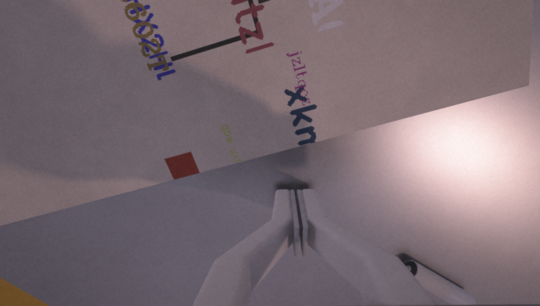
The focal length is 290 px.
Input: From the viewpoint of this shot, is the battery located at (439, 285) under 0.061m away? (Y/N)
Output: N
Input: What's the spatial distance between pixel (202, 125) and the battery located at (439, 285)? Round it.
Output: roughly 0.15m
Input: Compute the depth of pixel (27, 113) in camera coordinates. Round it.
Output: roughly 0.12m
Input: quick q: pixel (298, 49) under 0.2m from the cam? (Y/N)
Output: Y
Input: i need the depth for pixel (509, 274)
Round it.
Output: roughly 0.16m
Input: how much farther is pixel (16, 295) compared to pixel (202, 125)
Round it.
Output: roughly 0.94m
